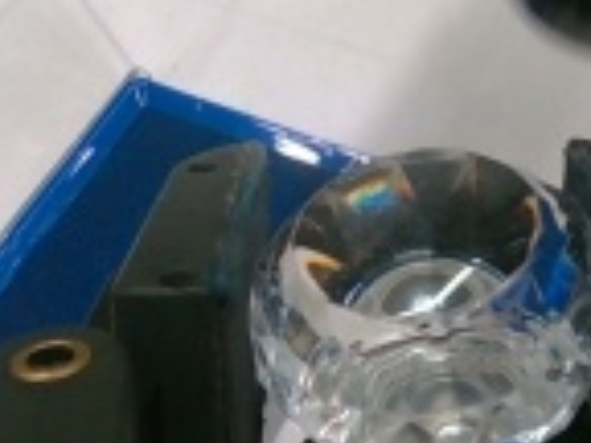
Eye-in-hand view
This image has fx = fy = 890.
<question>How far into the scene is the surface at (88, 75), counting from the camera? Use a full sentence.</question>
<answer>The surface at (88, 75) appears at a camera distance of 29.6 cm.</answer>
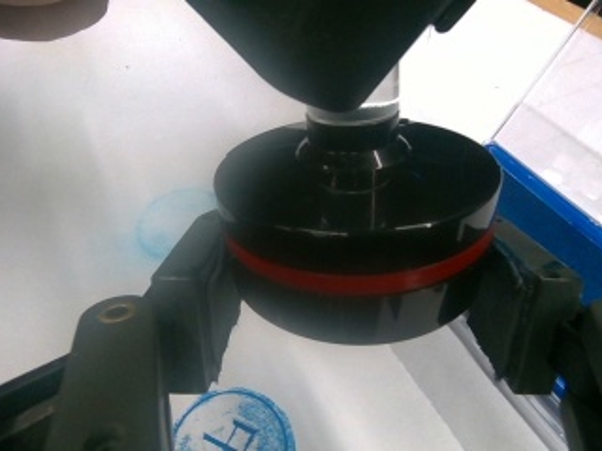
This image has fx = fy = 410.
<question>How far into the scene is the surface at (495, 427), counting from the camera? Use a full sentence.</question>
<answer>The surface at (495, 427) appears at a camera distance of 14.4 cm.</answer>
